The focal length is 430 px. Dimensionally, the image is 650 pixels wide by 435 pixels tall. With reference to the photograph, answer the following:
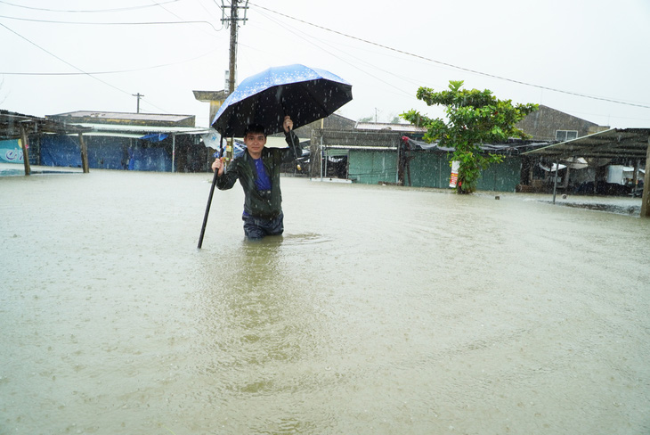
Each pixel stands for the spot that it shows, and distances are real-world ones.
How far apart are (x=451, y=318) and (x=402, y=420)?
128 centimetres

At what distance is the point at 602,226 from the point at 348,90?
6.66 m

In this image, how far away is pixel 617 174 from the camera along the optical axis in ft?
89.9

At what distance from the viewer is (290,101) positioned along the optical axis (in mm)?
5258

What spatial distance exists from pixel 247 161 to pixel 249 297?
7.22 ft

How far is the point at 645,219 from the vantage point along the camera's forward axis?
34.9ft

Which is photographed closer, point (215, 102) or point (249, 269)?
point (249, 269)

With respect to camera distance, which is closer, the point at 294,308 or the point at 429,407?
the point at 429,407

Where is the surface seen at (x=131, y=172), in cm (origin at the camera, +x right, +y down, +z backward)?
(-1242, -288, -2748)

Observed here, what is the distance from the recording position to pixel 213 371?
2090 millimetres

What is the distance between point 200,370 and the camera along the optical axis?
2090 mm

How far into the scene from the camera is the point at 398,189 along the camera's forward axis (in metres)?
20.7

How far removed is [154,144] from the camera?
31.5m

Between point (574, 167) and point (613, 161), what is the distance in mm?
2473

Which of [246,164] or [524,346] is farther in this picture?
[246,164]

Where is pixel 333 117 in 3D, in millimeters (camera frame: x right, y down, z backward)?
(698, -8260, -35344)

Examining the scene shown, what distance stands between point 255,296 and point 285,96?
9.18 ft

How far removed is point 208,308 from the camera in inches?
117

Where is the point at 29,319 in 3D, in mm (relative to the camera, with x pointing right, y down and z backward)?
(-1812, 626, -2631)

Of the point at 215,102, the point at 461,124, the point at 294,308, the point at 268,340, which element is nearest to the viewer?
the point at 268,340

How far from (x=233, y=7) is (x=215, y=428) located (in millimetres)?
19918

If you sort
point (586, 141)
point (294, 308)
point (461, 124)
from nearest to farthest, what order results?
1. point (294, 308)
2. point (586, 141)
3. point (461, 124)

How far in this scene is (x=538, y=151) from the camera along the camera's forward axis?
1747 cm
